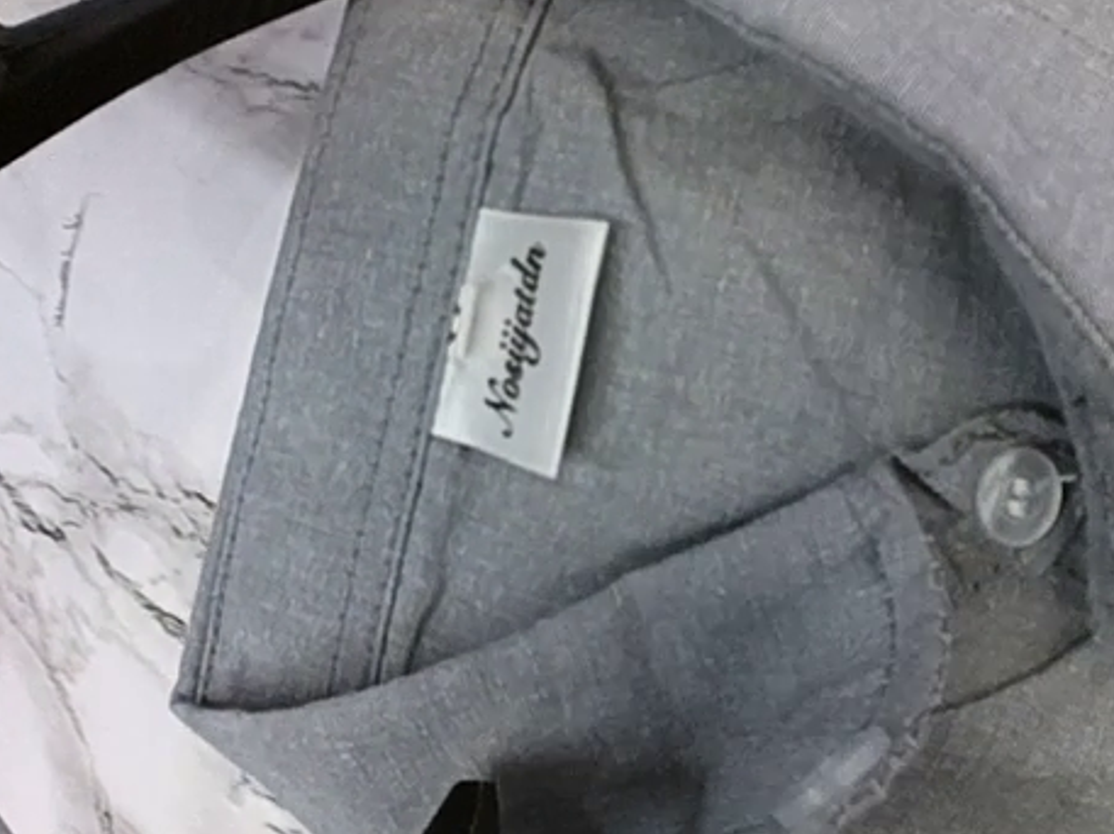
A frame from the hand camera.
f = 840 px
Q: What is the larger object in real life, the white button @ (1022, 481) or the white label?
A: the white label
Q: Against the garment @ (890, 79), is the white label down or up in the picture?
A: down
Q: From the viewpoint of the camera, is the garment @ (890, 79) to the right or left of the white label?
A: right
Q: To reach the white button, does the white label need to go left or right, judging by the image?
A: right
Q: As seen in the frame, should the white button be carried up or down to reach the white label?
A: up
